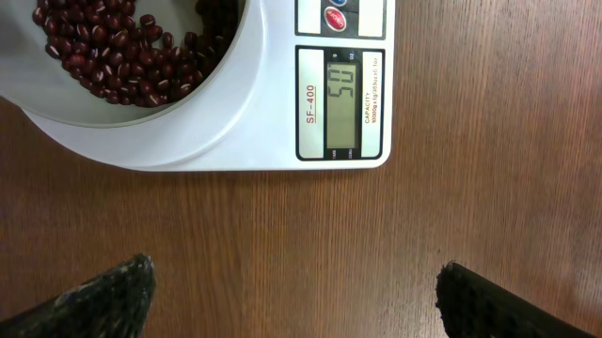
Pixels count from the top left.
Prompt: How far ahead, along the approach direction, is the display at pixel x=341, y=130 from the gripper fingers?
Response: 11.1 cm

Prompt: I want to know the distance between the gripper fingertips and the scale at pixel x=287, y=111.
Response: 11.2 cm

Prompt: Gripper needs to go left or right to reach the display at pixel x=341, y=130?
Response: right

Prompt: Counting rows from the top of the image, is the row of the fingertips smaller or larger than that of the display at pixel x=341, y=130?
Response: larger

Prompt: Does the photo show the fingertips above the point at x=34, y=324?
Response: yes

